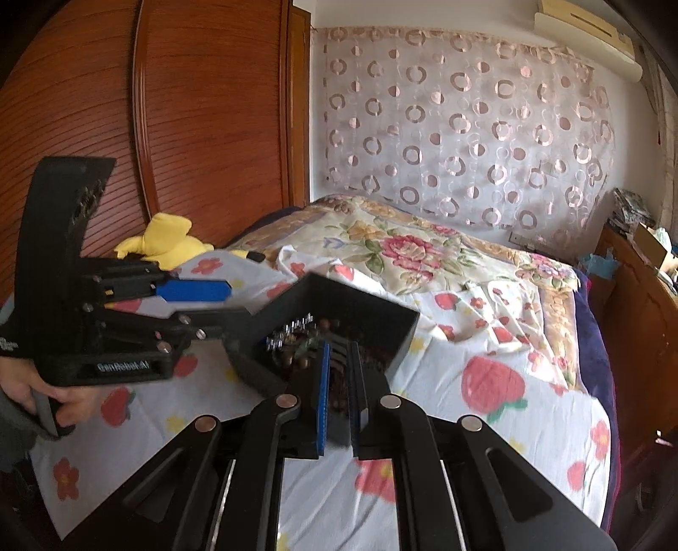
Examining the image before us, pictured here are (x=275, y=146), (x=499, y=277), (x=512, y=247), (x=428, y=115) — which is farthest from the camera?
(x=512, y=247)

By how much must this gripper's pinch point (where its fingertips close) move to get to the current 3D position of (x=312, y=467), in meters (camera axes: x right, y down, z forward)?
(-0.021, 0.105, 0.038)

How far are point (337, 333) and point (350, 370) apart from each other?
0.16 meters

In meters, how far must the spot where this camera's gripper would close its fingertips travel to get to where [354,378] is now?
0.03

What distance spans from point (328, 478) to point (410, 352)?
0.15 m

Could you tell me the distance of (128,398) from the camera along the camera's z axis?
0.19 meters

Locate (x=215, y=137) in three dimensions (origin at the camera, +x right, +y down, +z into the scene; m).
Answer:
(-0.464, -0.565, 0.798)

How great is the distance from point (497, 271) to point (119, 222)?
4.538 ft

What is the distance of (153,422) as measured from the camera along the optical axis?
0.587 feet

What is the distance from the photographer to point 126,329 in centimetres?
10.1

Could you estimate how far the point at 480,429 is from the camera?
0.203 feet

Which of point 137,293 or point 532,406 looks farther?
point 532,406

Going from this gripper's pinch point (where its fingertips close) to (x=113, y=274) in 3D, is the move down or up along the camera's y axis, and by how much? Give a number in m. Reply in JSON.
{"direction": "up", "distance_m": 0.044}

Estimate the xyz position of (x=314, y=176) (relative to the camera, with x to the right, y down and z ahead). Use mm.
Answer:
(-210, -987, 2215)

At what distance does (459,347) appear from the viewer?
0.27m

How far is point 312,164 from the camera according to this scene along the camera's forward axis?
2.16 meters

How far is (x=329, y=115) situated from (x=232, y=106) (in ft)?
4.23

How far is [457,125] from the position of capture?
4.648ft

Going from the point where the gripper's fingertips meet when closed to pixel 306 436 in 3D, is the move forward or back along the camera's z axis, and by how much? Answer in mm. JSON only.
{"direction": "back", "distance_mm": 61}

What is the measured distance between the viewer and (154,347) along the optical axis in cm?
9.5

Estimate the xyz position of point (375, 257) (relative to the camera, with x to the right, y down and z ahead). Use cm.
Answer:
(13.8, -10.5, 94.5)

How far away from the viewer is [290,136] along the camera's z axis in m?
1.12

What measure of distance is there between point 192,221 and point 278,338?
32.78 inches

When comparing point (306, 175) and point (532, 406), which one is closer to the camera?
point (532, 406)

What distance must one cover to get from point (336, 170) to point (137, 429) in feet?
7.30

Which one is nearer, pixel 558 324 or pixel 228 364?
pixel 228 364

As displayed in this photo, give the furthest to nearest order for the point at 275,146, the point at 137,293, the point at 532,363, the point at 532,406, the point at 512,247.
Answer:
the point at 512,247, the point at 275,146, the point at 532,363, the point at 532,406, the point at 137,293
